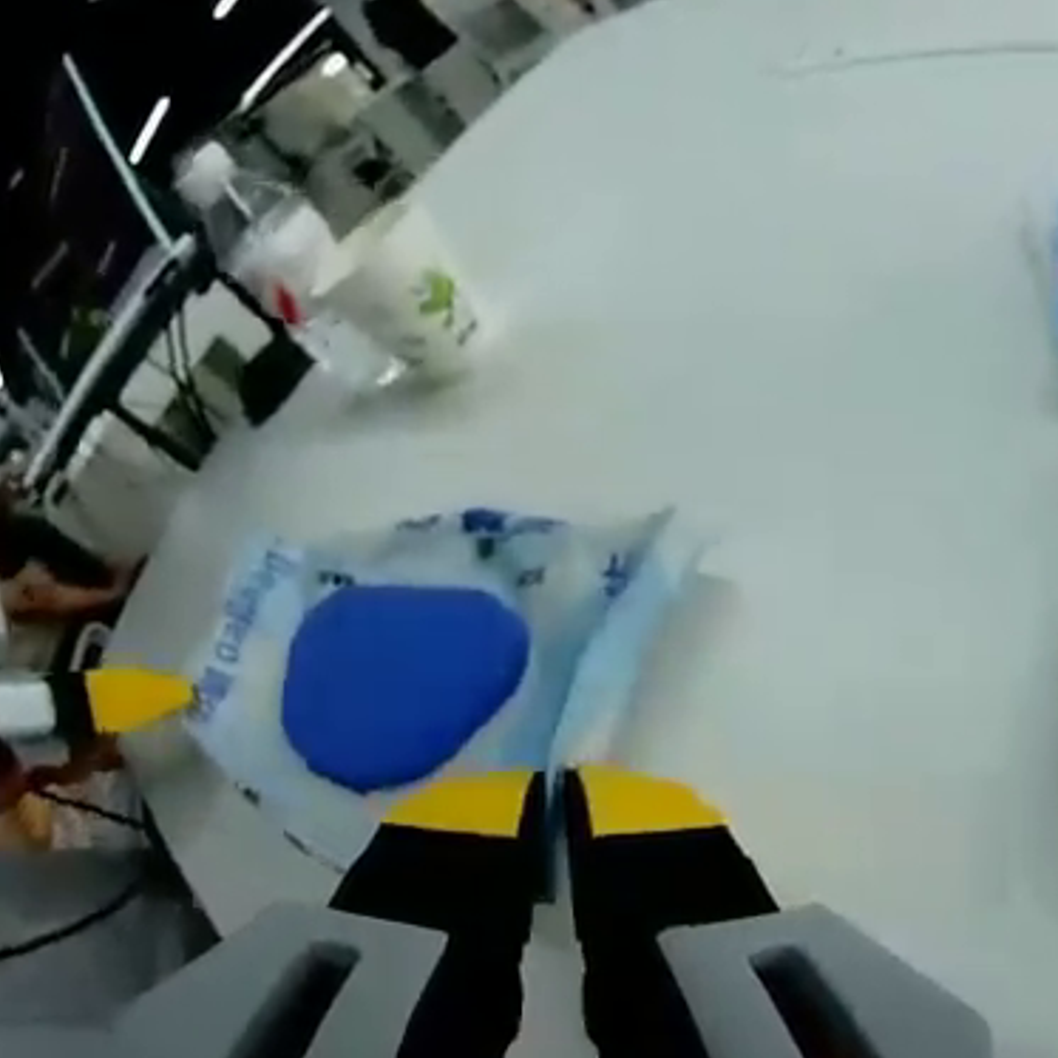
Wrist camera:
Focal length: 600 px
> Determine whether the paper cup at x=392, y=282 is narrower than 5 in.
Yep
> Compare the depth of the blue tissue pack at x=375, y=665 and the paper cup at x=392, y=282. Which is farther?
The paper cup
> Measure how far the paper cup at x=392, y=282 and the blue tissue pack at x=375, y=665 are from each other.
About 0.165 m
